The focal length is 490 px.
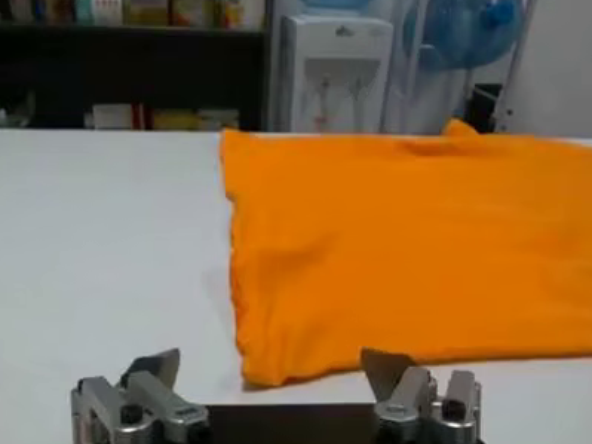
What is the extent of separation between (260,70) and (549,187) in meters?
1.36

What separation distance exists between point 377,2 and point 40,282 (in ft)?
5.68

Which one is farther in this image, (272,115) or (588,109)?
(588,109)

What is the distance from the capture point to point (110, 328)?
0.30 metres

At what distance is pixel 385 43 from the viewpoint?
1499mm

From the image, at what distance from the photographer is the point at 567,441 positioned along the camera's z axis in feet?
0.82

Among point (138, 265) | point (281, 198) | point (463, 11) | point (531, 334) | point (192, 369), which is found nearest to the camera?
point (192, 369)

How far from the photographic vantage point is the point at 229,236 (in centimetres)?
41.5

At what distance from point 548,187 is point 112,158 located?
1.615 feet

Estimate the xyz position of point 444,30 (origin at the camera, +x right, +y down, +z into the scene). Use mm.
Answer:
(438, -570, 1538)

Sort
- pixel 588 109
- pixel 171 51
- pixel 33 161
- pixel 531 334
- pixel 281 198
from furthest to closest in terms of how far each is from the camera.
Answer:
1. pixel 588 109
2. pixel 171 51
3. pixel 33 161
4. pixel 281 198
5. pixel 531 334

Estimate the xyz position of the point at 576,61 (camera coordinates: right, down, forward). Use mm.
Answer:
(1080, -617, 2032)

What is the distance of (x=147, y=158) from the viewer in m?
0.57

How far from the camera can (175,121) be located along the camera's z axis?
1.74 meters

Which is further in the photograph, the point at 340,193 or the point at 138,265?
the point at 340,193

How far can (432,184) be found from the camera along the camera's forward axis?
545 mm

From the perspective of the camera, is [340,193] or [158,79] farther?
[158,79]

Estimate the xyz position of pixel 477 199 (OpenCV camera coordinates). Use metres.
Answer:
(0.181, -0.022, 0.515)

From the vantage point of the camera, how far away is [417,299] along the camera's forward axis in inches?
13.66

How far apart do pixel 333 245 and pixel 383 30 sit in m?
1.24

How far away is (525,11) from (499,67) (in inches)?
17.16

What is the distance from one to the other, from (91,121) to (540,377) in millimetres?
1688

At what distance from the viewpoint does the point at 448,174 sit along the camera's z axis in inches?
22.74
